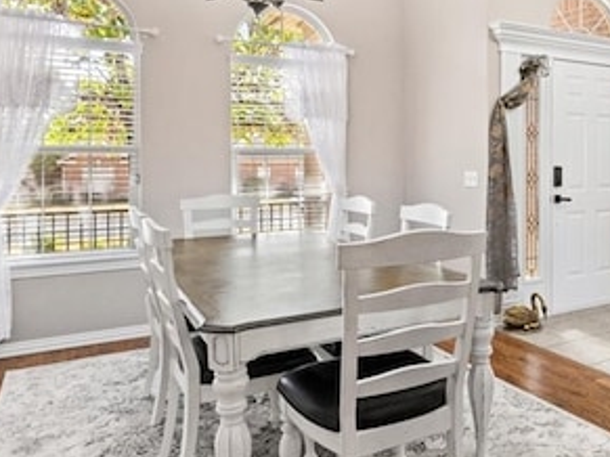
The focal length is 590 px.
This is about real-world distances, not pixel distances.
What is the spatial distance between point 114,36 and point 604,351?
3945mm

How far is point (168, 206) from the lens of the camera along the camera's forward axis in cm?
458

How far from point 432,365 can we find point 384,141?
3558 mm

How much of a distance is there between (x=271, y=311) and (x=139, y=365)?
2232mm

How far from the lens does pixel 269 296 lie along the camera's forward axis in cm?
214

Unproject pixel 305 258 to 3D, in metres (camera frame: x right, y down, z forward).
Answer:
(0.02, 0.14, 2.85)

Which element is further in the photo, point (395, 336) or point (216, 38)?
point (216, 38)

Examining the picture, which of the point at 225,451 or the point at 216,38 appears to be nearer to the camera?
the point at 225,451

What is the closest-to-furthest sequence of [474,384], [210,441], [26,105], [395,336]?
[395,336] < [474,384] < [210,441] < [26,105]

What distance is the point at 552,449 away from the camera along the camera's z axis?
241cm

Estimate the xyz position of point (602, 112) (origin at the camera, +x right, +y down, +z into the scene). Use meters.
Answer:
(2.54, -1.00, 4.62)

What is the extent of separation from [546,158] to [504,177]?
0.55 meters

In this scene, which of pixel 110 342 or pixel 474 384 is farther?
pixel 110 342

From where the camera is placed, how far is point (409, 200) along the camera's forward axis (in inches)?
205

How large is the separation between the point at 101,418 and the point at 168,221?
1.71 m

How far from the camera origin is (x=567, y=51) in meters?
4.42

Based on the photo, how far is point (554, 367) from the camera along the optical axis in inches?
133

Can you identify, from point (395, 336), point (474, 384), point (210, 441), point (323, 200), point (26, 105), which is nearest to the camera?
point (395, 336)

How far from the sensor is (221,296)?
2.19 m

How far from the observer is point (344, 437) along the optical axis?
175 cm

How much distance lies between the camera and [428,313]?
2059 millimetres

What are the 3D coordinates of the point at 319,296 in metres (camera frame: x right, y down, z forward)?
(0.07, 0.23, 2.08)

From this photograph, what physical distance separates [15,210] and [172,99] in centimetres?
122
